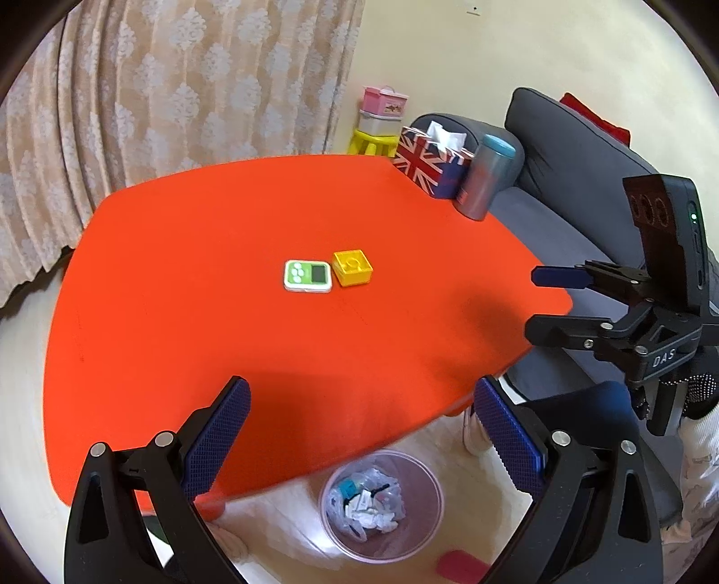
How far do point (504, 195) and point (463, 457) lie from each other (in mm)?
793

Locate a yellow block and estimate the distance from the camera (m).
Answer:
(353,268), 0.282 m

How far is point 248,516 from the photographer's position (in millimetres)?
414

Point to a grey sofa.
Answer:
(580,161)

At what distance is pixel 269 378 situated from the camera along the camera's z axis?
0.205 m

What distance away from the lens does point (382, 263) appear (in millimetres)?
324

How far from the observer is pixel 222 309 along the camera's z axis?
0.237 m

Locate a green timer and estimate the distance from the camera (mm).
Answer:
(308, 276), 278 mm

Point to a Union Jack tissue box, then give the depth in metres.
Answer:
(429, 164), 0.465 metres

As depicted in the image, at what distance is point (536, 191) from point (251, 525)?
136.2cm

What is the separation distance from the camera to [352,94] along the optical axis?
115.4 cm

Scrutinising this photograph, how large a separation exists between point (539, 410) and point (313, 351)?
1.720 ft

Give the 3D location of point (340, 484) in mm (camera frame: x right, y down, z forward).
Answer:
(-41, 372, 472)

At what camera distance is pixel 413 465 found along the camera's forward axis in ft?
1.567

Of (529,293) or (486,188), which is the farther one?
(486,188)

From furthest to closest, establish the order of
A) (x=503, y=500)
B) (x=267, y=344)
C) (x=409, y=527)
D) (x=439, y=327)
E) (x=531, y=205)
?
1. (x=531, y=205)
2. (x=503, y=500)
3. (x=409, y=527)
4. (x=439, y=327)
5. (x=267, y=344)

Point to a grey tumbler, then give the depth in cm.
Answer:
(485,177), 40.8 cm

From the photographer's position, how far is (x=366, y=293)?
28.8 centimetres

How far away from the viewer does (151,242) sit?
272mm

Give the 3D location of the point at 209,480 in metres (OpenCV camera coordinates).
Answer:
(-0.050, 0.059, 0.066)

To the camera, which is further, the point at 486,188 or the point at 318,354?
the point at 486,188

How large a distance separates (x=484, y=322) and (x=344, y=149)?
1.495 meters
